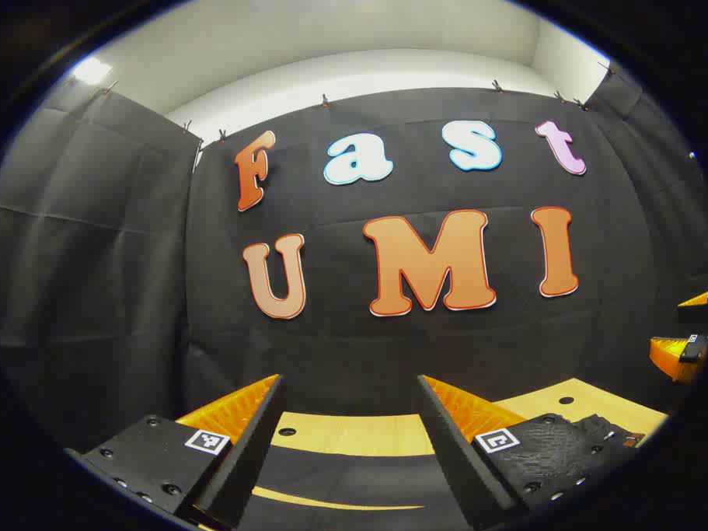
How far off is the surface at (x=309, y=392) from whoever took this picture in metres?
0.811
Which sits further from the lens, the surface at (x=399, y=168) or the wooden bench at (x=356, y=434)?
surface at (x=399, y=168)
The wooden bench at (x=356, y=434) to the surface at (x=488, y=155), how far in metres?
1.055
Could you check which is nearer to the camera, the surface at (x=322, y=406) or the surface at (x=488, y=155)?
surface at (x=488, y=155)
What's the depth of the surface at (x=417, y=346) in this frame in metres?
0.697
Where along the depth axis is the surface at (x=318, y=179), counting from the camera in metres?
0.839
